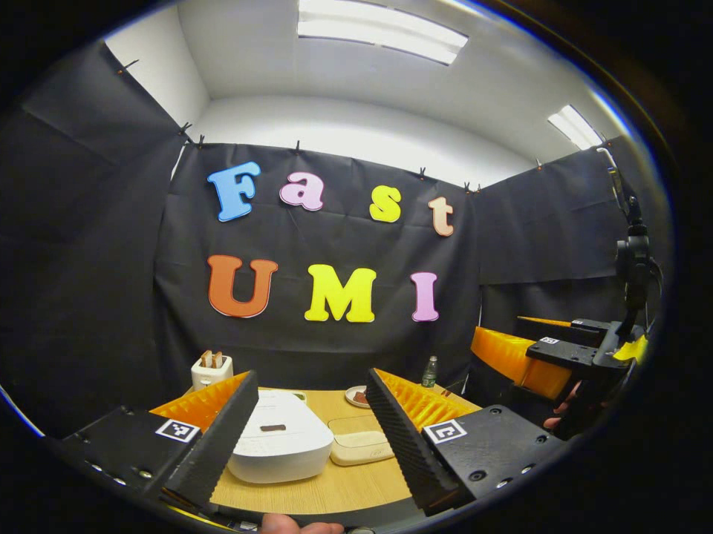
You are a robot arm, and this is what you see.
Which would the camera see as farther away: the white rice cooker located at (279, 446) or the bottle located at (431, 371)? the bottle
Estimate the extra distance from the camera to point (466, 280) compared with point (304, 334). 19.2 cm
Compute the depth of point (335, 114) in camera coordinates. 160.2 cm
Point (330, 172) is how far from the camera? 112.2 cm
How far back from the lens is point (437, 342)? 108.1 cm
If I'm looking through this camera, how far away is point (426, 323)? 109.3 cm
